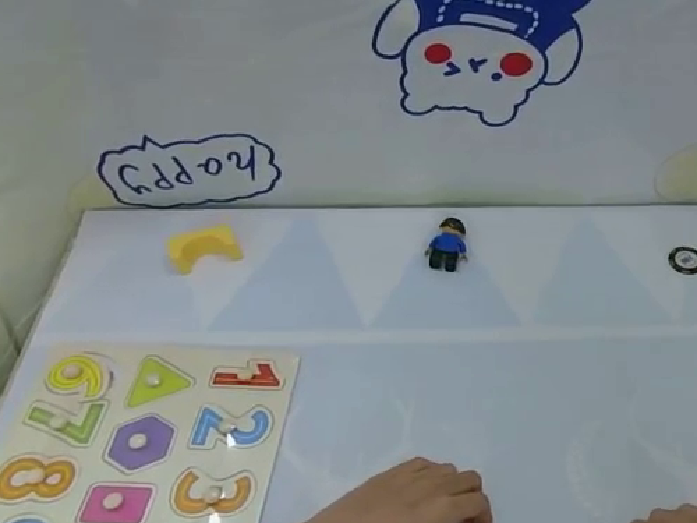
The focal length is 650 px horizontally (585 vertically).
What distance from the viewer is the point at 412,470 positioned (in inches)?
19.10

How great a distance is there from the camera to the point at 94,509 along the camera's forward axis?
56.4 cm

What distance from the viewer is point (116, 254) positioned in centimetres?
73.7

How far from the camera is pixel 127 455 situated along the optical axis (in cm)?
59.0

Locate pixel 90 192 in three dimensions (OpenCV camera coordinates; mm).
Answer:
(-256, -76, 774)

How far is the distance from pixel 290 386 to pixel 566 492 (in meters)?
0.265

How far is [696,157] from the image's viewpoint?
641 millimetres

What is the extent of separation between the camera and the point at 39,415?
2.064 ft

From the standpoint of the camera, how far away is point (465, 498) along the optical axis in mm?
454

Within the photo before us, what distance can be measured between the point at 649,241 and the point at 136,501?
54.5cm

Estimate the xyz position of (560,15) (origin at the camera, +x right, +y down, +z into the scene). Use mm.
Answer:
(183, -240, 559)

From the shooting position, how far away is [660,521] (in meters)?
0.429

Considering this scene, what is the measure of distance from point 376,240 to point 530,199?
18.1 centimetres

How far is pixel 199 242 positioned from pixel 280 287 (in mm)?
90

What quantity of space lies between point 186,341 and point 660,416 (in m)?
0.444

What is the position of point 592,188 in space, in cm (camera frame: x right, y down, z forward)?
(26.6, -9.3, 69.2)

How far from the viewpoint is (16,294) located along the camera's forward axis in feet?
2.395
